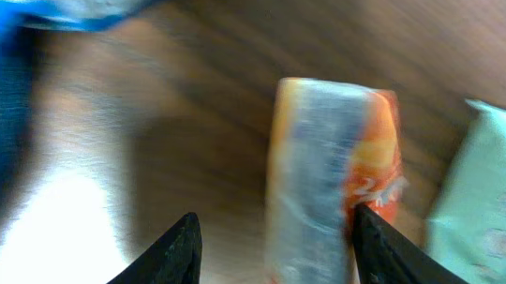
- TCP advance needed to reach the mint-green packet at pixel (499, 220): 1.2 in
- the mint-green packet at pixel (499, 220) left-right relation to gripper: right
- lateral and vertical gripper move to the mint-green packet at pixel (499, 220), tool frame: right 3.9 in, then down 0.8 in
